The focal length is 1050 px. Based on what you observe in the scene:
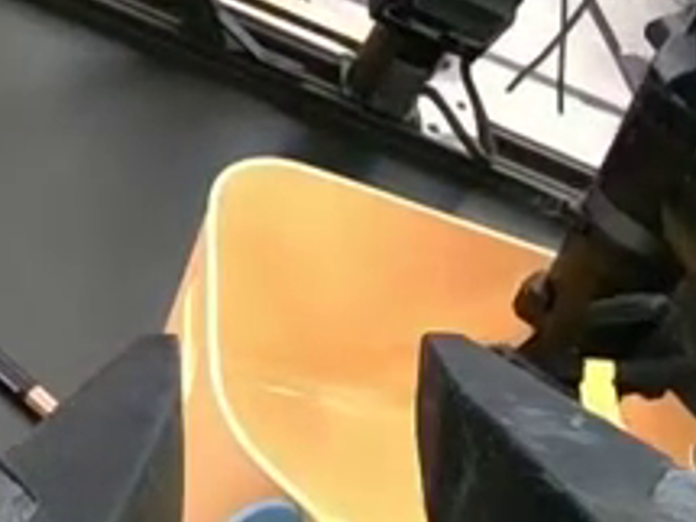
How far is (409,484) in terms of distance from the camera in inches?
21.44

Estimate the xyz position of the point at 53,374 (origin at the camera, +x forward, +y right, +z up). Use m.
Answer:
(0.485, -0.140, -0.053)

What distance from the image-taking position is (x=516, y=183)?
0.81 metres

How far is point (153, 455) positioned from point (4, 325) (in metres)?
0.44

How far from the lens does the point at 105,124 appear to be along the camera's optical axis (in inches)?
25.53

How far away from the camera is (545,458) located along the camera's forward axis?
8.1cm

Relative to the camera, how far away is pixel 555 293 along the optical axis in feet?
1.46

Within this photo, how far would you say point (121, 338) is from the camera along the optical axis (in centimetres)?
52.4

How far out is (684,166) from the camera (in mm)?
382

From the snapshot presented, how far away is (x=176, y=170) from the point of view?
2.129 ft

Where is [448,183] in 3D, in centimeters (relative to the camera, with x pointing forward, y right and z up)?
(79.1, 7.0, 5.8)

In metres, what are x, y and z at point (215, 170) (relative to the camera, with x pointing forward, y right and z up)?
(0.669, -0.087, 0.058)

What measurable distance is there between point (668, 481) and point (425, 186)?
69.9 centimetres

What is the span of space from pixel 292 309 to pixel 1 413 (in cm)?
15.3

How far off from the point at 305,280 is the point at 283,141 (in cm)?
22.8

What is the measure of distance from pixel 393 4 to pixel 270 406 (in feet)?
1.09

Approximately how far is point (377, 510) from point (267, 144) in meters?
0.29

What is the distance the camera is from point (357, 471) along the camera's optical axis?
53.1 cm
